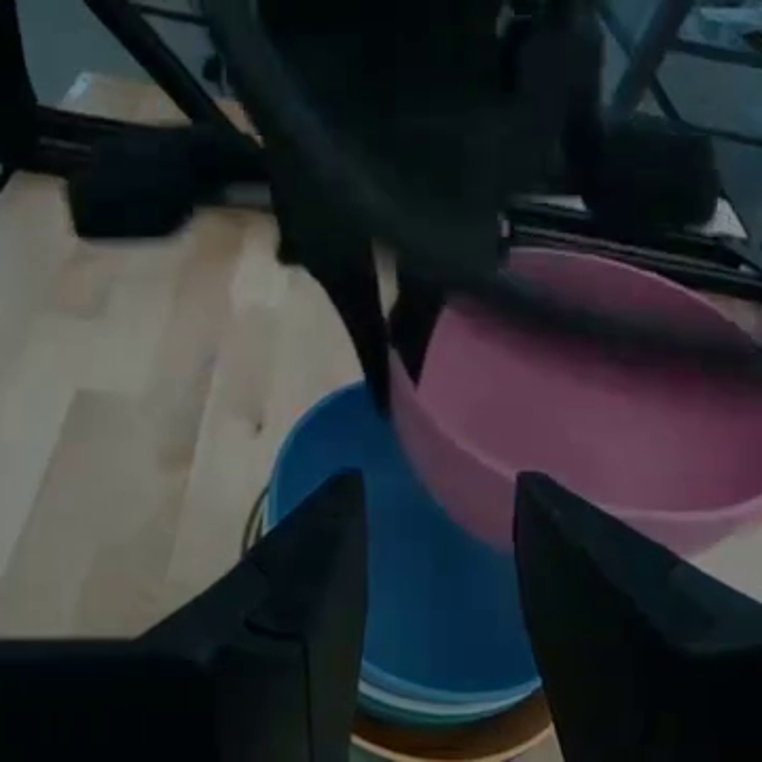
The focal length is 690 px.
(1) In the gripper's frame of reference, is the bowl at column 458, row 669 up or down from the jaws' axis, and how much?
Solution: 130mm down
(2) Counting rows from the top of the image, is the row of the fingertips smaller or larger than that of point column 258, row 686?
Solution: Smaller
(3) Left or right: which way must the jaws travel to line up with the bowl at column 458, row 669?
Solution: Right
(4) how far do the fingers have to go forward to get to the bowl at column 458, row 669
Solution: Roughly 103mm
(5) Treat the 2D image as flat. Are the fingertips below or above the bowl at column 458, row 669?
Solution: Above
